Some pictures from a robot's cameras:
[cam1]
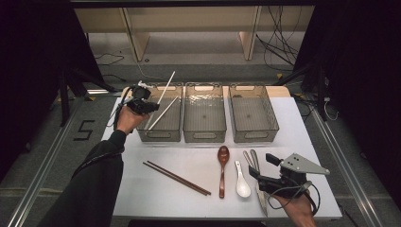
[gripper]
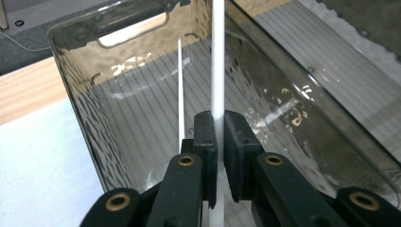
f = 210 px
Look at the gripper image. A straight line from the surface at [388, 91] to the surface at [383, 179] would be 0.168 m long.
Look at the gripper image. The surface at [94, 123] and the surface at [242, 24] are 0.160 m apart.
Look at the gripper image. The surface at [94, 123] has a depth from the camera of 0.173 m.
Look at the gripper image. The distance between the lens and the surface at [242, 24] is 0.194 m.
